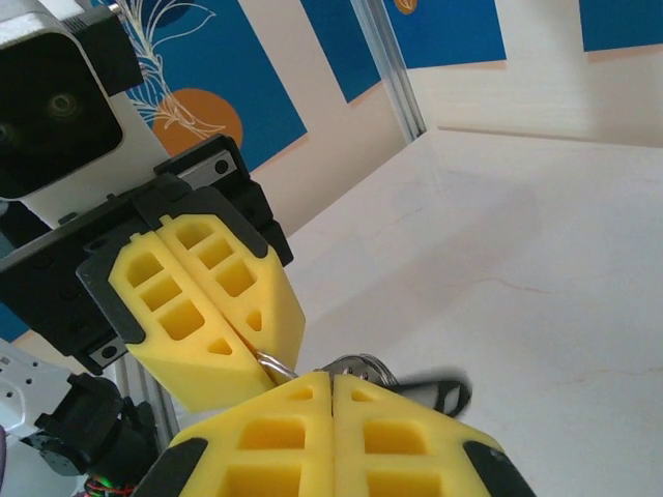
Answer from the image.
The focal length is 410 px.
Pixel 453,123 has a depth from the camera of 84.6 centimeters.
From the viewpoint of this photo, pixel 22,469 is 59.5 centimeters away.
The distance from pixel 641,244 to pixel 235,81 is 65.8 centimeters.
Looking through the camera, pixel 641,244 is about 43.3 centimeters away.
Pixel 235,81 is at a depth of 73.2 centimeters.
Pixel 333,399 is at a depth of 7.8 centimeters.
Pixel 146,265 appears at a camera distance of 13.2 centimeters.
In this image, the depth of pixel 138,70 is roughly 13.2 centimeters.
